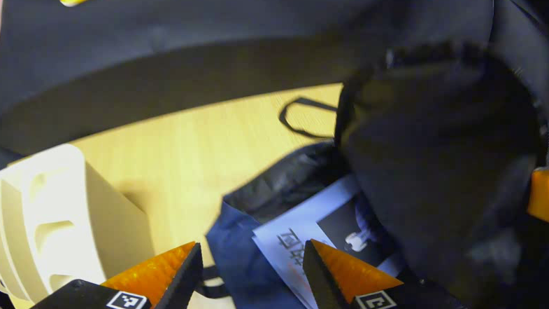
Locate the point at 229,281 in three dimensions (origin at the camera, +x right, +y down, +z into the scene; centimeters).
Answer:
(-5.2, 17.8, 23.2)

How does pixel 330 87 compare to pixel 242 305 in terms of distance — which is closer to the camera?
pixel 242 305

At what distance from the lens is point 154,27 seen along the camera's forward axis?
26.3 centimetres

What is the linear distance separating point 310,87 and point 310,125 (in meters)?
0.130

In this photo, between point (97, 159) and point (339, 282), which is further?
point (97, 159)

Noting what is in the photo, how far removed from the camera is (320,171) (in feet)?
1.038

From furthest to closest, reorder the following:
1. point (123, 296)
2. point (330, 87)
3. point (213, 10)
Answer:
point (330, 87) → point (213, 10) → point (123, 296)

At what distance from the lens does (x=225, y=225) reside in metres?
0.277

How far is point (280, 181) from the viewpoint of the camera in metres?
0.300

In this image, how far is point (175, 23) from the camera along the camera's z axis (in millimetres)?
273

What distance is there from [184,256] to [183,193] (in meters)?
0.233

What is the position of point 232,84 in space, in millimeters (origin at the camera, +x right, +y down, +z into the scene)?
(-84, -163, 433)

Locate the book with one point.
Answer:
(305, 237)

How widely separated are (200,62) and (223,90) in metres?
0.090

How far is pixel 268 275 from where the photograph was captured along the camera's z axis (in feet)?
0.768

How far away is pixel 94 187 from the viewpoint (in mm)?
167

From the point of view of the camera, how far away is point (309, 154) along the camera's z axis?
0.317 meters

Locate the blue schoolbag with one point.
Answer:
[243, 262]

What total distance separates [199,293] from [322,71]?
0.527 meters
